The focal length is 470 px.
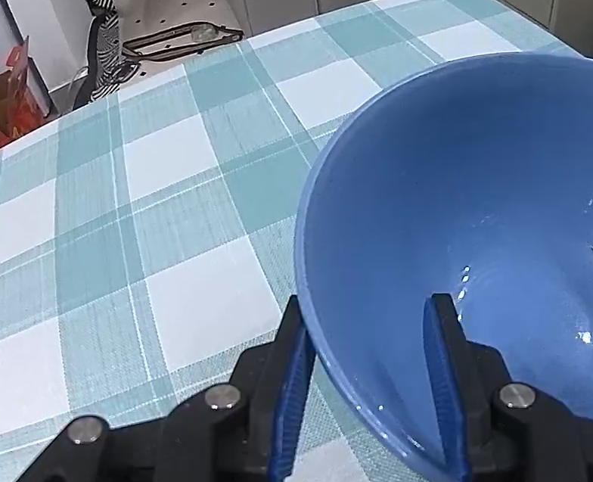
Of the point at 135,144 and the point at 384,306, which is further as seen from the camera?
the point at 135,144

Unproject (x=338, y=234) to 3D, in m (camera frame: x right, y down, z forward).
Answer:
(0.013, -0.002, 0.139)

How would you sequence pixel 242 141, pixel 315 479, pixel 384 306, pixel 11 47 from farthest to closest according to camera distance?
pixel 11 47
pixel 242 141
pixel 315 479
pixel 384 306

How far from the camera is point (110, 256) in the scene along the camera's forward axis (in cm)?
31.9

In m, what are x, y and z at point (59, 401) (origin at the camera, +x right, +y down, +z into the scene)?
(-0.154, 0.104, 0.257)

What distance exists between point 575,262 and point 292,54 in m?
0.346

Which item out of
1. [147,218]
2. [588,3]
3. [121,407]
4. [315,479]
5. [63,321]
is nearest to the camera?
[315,479]

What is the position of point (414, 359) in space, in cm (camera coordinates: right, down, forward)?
(4.0, 4.2, 15.5)

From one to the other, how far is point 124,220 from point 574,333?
0.304 meters

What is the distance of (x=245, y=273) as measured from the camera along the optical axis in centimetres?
29.0

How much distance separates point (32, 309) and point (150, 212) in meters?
0.119

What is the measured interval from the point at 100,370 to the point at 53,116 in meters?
1.285

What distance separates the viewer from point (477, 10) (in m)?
0.435

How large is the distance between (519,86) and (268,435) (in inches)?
6.22

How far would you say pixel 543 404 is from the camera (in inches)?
2.88

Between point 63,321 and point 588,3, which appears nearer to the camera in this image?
point 63,321

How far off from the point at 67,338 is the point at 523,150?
0.293 m

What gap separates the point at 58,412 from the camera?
25.2cm

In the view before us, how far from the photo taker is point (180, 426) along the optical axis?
0.076 meters

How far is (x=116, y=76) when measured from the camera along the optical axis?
1.338 m

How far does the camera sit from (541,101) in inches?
6.39

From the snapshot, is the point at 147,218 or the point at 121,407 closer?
the point at 121,407

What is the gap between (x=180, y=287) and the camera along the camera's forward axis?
29.3cm
